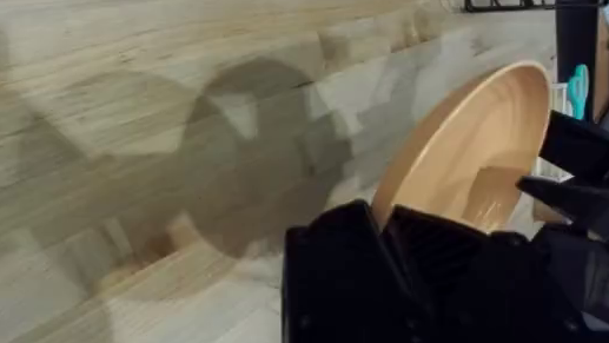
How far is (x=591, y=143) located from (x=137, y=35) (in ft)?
1.18

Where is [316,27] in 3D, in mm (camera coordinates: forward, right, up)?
(424, 11, 141)

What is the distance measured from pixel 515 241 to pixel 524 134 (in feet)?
0.34

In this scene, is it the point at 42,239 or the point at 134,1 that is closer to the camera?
the point at 42,239

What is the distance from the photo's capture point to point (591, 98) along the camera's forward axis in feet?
5.29

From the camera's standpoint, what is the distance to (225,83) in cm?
35.4

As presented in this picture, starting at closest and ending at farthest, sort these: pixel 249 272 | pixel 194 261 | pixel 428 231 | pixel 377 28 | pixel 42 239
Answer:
pixel 428 231 < pixel 42 239 < pixel 194 261 < pixel 249 272 < pixel 377 28

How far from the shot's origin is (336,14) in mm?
443

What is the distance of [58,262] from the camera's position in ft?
0.89

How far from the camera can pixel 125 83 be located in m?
0.29

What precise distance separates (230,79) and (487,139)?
20.9 cm

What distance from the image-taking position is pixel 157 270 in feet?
1.05

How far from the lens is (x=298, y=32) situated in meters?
0.41

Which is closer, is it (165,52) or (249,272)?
(165,52)

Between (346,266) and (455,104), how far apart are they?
0.09 metres

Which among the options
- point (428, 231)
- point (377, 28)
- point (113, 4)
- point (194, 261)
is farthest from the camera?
point (377, 28)

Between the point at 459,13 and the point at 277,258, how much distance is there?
446 millimetres

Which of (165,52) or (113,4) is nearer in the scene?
(113,4)

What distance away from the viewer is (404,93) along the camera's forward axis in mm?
541

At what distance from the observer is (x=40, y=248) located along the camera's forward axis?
0.26 meters

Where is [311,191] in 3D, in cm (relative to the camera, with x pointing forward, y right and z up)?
(43.7, 0.7, -2.0)

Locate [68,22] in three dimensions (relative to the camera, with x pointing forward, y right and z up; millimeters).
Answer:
(266, -151, 95)

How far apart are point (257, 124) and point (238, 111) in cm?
2.3
